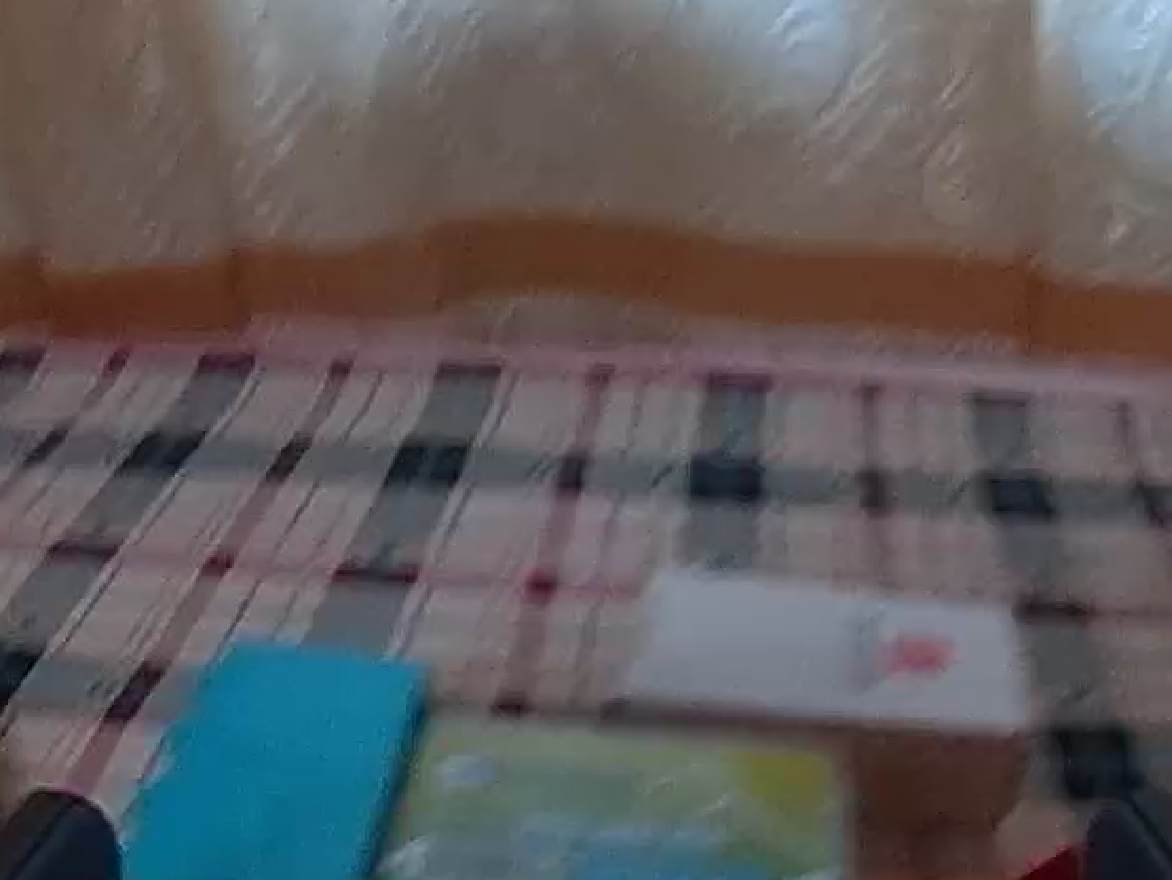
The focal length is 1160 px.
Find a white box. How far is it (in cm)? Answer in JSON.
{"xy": [920, 692], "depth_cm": 20.9}
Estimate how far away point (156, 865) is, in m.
0.164
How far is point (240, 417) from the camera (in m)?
0.357
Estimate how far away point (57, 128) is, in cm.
36.9
